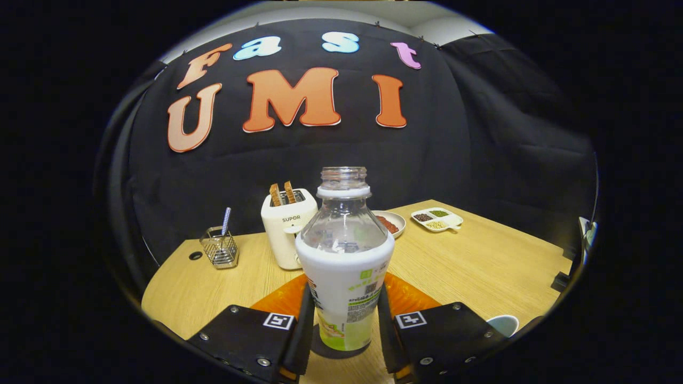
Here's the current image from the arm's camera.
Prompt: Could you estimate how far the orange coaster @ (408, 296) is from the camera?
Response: Approximately 9 cm.

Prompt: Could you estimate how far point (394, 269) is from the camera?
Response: Approximately 32 cm.

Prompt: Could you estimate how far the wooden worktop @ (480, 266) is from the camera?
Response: Approximately 26 cm.

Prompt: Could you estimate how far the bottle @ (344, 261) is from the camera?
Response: Approximately 8 cm.

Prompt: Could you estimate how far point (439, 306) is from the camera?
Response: Approximately 7 cm.

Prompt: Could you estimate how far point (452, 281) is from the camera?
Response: Approximately 25 cm.

